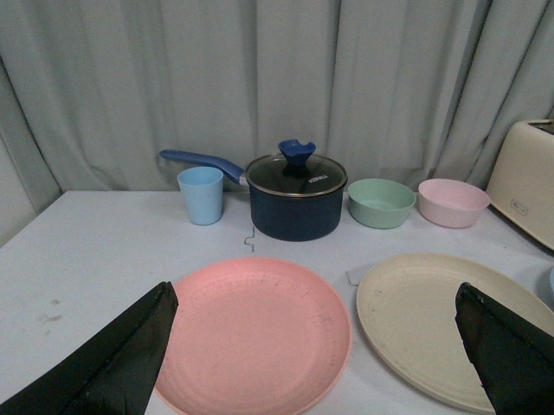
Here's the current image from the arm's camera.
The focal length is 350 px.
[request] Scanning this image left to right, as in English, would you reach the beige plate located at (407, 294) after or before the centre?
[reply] after
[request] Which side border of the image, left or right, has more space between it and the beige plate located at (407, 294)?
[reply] left
